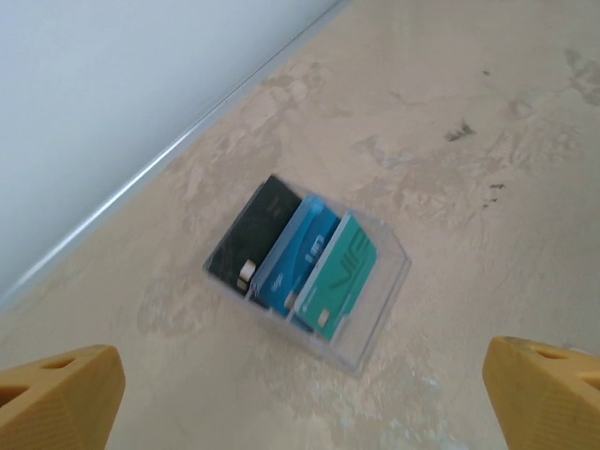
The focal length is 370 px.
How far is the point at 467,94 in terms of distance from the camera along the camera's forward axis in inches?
15.69

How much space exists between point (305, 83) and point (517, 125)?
25.1 centimetres

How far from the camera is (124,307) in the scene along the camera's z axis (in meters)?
0.345

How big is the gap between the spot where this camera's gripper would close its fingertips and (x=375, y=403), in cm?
19.2

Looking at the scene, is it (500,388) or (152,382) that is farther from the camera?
(152,382)

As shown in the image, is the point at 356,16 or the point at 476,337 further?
the point at 356,16

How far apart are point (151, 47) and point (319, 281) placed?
0.397 metres

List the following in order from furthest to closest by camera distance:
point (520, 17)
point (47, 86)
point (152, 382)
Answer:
point (520, 17) → point (47, 86) → point (152, 382)

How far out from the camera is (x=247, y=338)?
0.986ft

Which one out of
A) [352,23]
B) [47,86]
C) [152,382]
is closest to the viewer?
[152,382]

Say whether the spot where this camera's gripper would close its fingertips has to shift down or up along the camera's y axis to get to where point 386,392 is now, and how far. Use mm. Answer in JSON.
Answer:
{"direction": "down", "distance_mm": 85}

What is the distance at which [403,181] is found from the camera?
13.90 inches

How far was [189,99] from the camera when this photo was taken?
21.47 inches

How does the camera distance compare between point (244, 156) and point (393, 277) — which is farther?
point (244, 156)

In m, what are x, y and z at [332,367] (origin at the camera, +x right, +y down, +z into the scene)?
(0.027, 0.108, 0.273)

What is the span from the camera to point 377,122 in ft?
1.329

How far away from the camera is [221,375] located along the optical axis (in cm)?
28.9

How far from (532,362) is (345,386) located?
20.8cm

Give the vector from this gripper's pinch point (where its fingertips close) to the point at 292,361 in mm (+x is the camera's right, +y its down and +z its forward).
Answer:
(-4, 73, 189)

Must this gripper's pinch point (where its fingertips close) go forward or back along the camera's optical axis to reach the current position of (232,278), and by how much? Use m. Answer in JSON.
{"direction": "forward", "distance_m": 0.170}

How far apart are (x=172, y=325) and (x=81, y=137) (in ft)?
0.944

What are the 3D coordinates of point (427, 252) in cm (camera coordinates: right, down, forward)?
(11.1, 2.5, 30.7)

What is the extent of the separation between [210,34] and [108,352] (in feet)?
1.749

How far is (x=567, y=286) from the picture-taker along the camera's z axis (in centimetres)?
26.7

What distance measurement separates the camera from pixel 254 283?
25.6cm

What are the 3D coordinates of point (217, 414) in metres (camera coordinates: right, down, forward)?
(-0.059, 0.144, 0.273)

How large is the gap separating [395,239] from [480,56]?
0.270 m
